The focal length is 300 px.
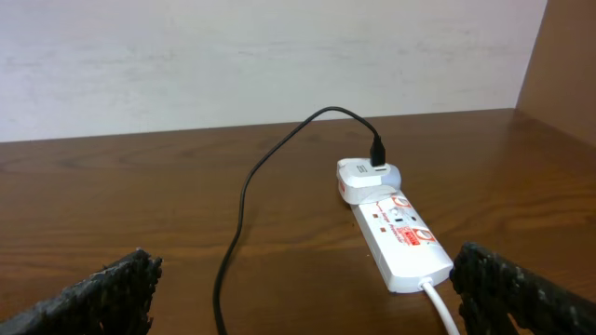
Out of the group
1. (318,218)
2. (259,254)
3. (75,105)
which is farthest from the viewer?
(75,105)

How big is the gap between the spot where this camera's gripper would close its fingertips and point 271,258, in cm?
23.1

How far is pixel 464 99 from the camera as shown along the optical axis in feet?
2.108

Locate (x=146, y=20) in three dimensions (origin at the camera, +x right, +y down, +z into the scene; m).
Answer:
(-0.248, -0.245, 0.501)

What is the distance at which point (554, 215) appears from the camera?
35.9 cm

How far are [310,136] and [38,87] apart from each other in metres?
0.497

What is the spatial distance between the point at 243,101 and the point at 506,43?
1.743 feet

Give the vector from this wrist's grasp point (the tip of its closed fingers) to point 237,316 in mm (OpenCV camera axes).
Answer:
(-50, 96, 166)

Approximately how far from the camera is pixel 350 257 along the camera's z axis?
0.314m

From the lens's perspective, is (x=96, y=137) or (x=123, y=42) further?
(x=96, y=137)

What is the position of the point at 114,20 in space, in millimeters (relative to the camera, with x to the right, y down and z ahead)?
(-300, -242, 496)

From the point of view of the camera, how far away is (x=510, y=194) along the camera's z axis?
395 mm

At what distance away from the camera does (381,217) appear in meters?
0.326

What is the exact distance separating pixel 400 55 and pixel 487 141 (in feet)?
0.735

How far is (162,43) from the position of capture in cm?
52.2

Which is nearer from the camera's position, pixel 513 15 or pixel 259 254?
pixel 259 254

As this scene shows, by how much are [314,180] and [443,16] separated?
1.316 ft

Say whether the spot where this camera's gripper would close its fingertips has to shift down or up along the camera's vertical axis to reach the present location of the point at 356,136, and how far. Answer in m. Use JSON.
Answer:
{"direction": "up", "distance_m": 0.090}

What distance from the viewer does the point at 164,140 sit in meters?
0.575

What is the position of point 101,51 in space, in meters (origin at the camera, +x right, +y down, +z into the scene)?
(-0.334, -0.198, 0.518)

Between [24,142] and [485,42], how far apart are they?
920 mm

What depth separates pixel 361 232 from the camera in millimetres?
344

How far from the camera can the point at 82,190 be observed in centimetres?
43.7

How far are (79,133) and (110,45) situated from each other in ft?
0.630

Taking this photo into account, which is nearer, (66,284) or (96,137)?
(66,284)

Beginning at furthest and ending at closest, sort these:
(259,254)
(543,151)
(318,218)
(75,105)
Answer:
(75,105), (543,151), (318,218), (259,254)

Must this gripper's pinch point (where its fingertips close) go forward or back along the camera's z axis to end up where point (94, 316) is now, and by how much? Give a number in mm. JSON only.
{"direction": "back", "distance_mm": 27}
